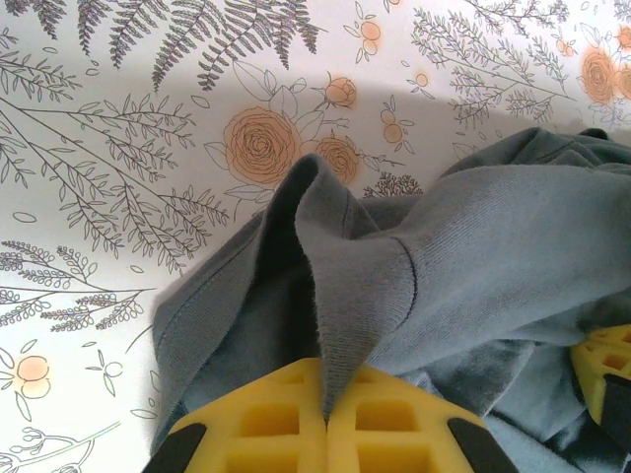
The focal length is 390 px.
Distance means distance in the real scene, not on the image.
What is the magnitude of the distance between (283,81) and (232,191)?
66 mm

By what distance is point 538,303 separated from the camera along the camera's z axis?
16.3cm

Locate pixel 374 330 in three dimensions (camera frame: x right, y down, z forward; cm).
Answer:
(1.2, 2.1, 8.4)

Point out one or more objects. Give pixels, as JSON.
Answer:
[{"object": "t-shirt", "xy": [444, 246]}]

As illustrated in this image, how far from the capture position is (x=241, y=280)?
0.173m

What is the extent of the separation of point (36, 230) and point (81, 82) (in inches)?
2.61

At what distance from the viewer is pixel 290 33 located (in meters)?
0.204

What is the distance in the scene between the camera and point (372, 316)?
8.6 cm

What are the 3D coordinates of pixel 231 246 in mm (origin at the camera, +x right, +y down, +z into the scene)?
(-42, 5, 184)

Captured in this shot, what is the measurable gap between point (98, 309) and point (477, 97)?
25.4 centimetres

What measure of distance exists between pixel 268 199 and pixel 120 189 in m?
0.068

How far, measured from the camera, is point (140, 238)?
17.2 cm

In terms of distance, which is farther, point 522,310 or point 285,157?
point 285,157

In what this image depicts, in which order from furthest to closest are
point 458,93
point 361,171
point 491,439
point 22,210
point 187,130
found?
point 458,93 > point 361,171 > point 187,130 > point 22,210 > point 491,439

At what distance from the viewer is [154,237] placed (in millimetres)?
174

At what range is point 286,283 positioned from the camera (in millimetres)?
177

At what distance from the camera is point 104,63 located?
16.9cm

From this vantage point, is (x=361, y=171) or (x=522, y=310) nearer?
(x=522, y=310)
